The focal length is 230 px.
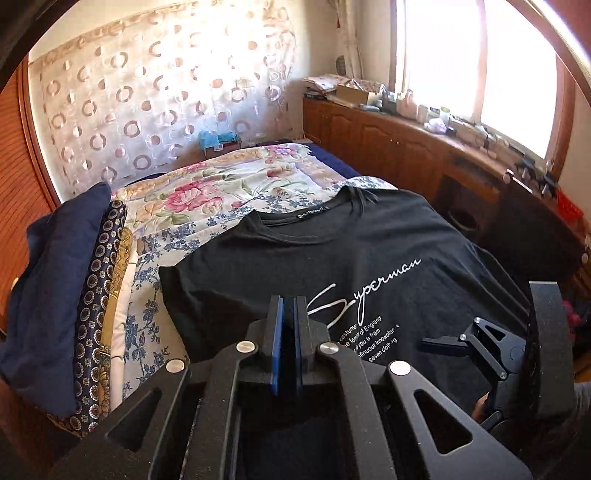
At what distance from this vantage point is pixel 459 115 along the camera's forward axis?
107.2 centimetres

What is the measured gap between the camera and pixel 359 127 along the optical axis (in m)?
1.44

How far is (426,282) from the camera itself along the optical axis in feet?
0.85

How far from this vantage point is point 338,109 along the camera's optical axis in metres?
1.53

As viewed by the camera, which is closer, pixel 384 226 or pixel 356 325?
pixel 356 325

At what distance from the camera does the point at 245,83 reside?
1.48m

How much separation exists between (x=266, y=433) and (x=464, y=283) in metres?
0.31

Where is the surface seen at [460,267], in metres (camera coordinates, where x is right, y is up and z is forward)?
(0.254, -0.029, 0.272)

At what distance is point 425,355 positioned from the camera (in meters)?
0.19

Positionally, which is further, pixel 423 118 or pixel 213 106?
pixel 213 106

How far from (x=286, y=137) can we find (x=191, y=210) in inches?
57.87

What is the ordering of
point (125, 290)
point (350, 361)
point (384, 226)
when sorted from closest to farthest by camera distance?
1. point (350, 361)
2. point (125, 290)
3. point (384, 226)

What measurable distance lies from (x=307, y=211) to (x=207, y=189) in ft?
2.46

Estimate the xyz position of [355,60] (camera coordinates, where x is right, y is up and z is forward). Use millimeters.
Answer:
(553, 1617, 1410)

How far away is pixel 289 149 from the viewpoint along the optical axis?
1325 mm

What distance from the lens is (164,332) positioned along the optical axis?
0.709 feet

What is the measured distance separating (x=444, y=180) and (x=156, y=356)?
1474 mm

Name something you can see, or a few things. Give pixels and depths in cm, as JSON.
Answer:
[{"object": "black T-shirt", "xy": [280, 259], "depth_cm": 29.1}, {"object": "floral bedsheet", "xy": [221, 192], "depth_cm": 94.2}, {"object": "wooden cabinet", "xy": [388, 144], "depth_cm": 129.2}]
